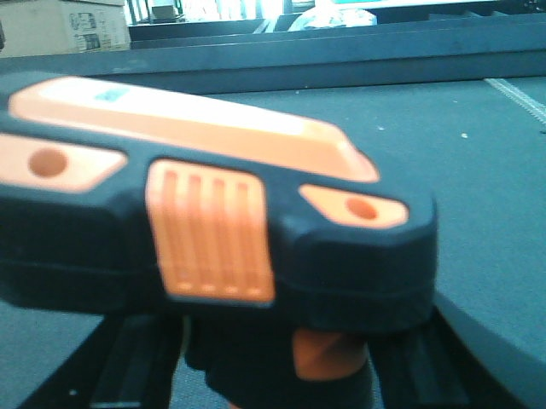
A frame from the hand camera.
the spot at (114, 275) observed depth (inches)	2.7
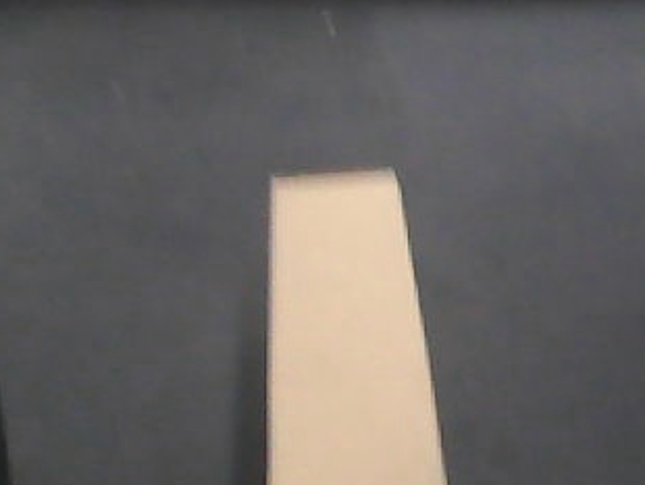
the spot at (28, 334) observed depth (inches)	23.0
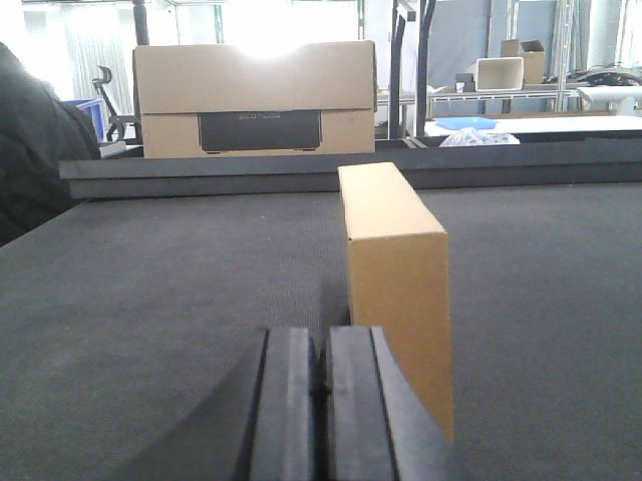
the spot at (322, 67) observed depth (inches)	39.0
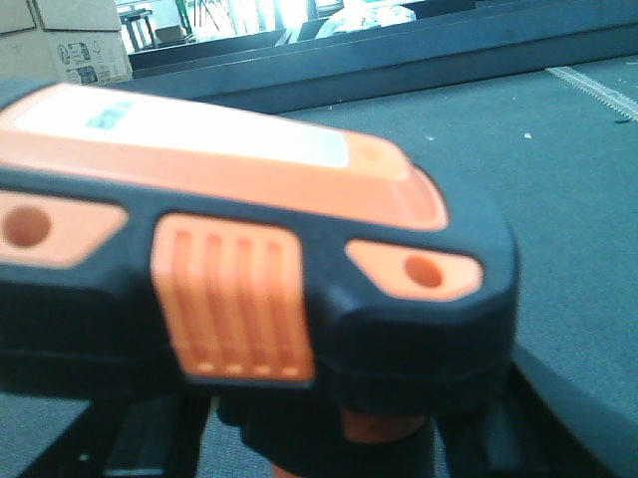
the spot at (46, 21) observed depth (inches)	27.7
